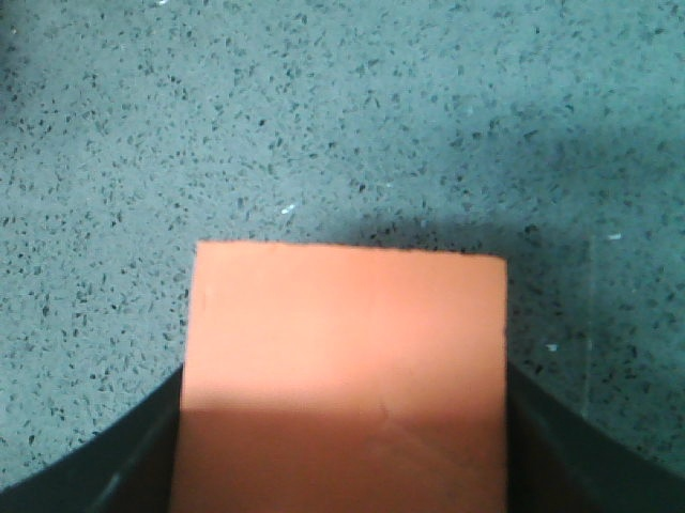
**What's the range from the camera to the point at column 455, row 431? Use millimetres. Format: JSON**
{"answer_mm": 84}

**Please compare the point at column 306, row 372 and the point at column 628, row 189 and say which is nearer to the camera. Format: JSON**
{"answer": "point at column 306, row 372"}

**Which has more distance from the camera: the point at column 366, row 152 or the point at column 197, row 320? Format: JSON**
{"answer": "point at column 366, row 152"}

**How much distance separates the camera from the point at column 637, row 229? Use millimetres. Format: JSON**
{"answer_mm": 156}

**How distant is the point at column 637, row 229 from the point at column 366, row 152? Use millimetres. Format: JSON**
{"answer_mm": 85}

